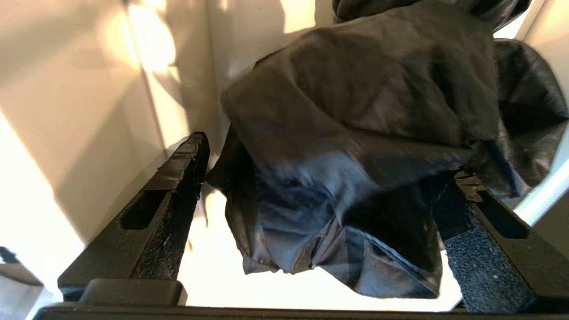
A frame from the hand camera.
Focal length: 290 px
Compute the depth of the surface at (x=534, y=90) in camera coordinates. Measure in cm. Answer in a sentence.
The range from the camera to the surface at (x=534, y=90) is 13.2 centimetres.
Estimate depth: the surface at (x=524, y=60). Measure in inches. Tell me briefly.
The surface at (x=524, y=60) is at a depth of 5.2 inches.
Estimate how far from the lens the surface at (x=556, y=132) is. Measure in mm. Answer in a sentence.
Seen from the camera, the surface at (x=556, y=132) lies at a depth of 126 millimetres.
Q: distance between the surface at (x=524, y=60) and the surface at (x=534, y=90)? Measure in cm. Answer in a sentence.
A straight line from the surface at (x=524, y=60) to the surface at (x=534, y=90) would be 1.5 centimetres long.
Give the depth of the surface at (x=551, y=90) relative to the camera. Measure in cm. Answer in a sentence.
In this image, the depth of the surface at (x=551, y=90) is roughly 12.9 centimetres.
